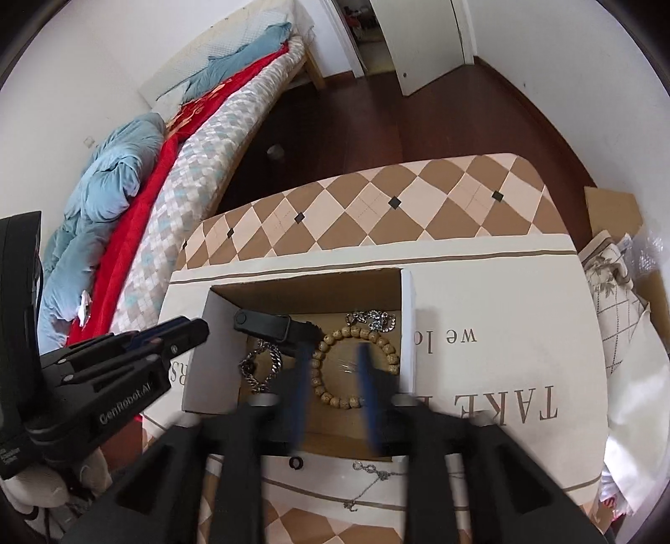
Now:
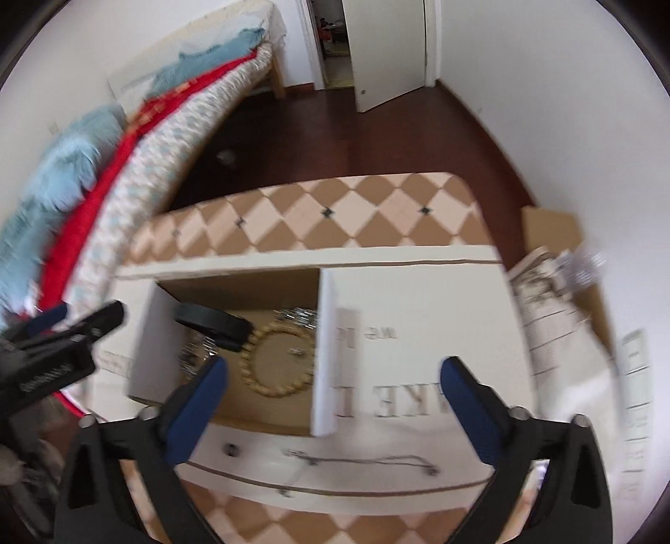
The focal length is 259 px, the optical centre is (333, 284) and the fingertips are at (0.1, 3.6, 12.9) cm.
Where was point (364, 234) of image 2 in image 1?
[436, 225]
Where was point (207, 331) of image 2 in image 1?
[270, 339]
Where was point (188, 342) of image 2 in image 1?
[249, 350]
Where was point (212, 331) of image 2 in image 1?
[276, 340]
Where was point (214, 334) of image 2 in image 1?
[278, 343]
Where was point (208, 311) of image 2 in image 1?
[270, 316]
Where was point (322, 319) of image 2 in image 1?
[403, 322]
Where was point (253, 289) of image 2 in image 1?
[321, 292]
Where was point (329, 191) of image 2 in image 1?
[394, 178]
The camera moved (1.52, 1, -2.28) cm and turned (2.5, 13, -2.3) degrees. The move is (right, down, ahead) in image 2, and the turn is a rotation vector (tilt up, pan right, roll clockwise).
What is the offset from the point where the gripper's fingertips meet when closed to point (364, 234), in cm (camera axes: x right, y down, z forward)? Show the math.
Same point in image 1: (436, 225)
Lens distortion: too large to triangulate
Depth by eye ≈ 28.8 cm
Right of the camera = (x - centre x) · depth / focal length = (364 - 333) · 28.8 / 259 = 3.4 cm
Down from the camera = (y - centre y) · depth / focal length = (234 - 284) · 28.8 / 259 = -5.6 cm
Offset = (right, down, depth) - fingertips = (3.4, -5.6, 28.8) - (0.1, 3.6, 12.9) = (3.3, -9.2, 15.9) cm
Would the fingertips close on that exact spot? no
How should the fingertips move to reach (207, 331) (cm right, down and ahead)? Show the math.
Same point in image 1: (270, 339)
Lens distortion: too large to triangulate
Depth by eye ≈ 22.1 cm
Right of the camera ≈ -11.9 cm
Down from the camera ≈ 4.5 cm
Offset = (right, down, depth) - fingertips = (-11.9, 4.5, 22.1) - (0.1, 3.6, 12.9) = (-12.0, 0.9, 9.2) cm
Would the fingertips close on that exact spot? no
